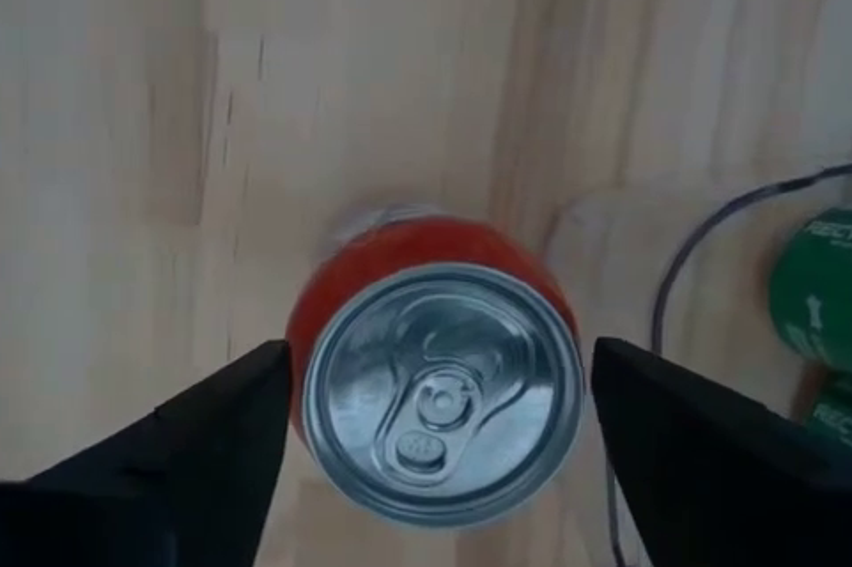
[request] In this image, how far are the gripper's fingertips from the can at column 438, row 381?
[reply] Around 0.4 centimetres.
